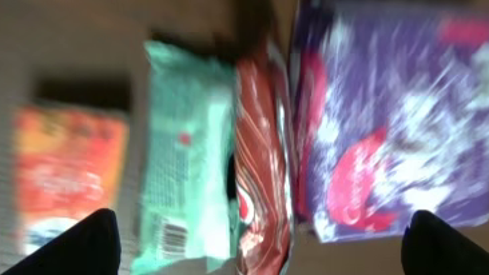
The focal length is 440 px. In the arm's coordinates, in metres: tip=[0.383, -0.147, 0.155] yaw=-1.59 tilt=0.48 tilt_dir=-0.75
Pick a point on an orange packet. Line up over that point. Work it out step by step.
Orange packet: pixel (68, 139)
Where the gripper would land: (174, 121)
Gap right in the picture: about -0.049 m
Gap up in the picture: about -0.006 m
Picture right, in the arm's axes = (cos(yaw), sin(yaw)) = (cos(-1.59), sin(-1.59)) = (-0.019, -1.000)
Picture up, in the arm's axes = (-sin(yaw), cos(yaw)) = (1.000, -0.019)
Move = gap right * picture right + gap up * picture up = -0.049 * (-0.019, -1.000) + (-0.006) * (1.000, -0.019) = (-0.005, 0.049) m
New position = tip + move = (0.383, -0.147) + (-0.005, 0.049) = (0.378, -0.098) m
Length of the move = sqrt((-0.005)^2 + 0.049^2) = 0.049 m
Lined up before the move (within 0.02 m)? 0.049 >= 0.02, so no
